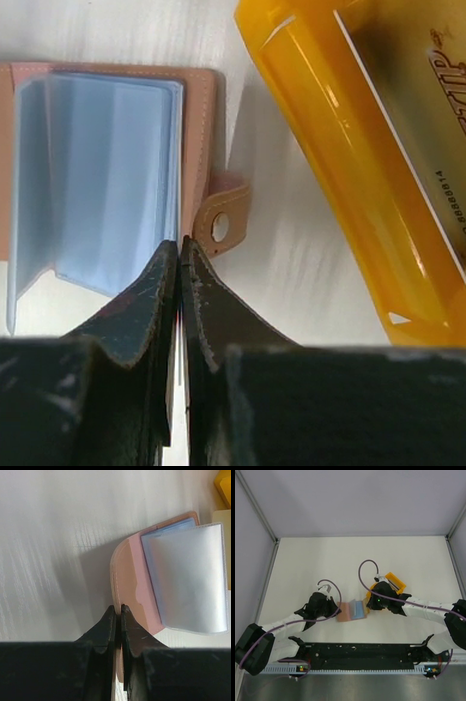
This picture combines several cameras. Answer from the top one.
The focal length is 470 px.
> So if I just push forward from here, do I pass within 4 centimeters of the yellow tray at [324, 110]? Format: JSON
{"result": false}
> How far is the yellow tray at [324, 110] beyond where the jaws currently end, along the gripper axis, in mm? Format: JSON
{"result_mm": 15}
